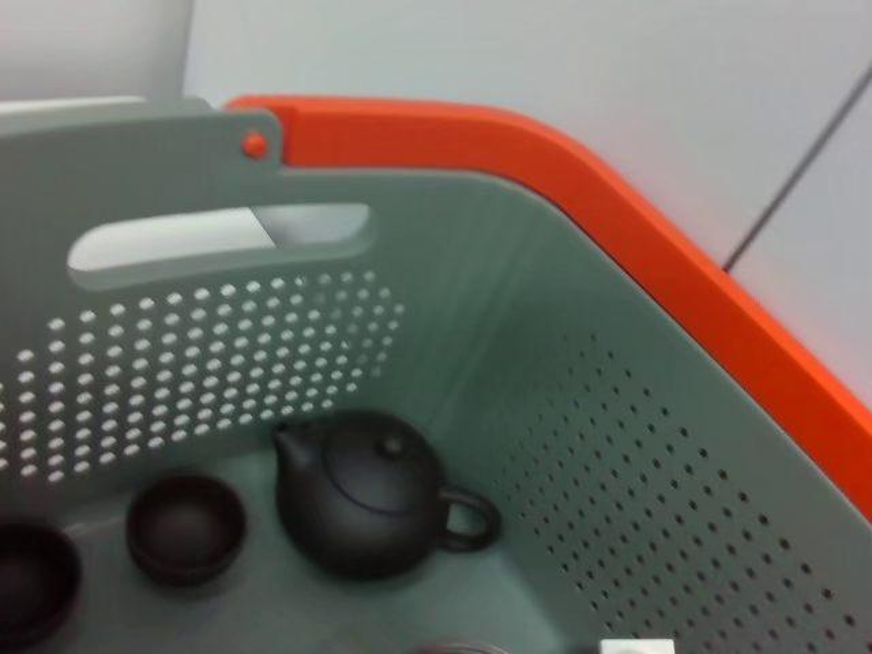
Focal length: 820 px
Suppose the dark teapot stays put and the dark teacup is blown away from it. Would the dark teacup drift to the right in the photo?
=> No.
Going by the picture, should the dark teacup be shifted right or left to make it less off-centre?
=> Right.
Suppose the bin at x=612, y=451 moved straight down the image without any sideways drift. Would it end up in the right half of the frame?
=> Yes.
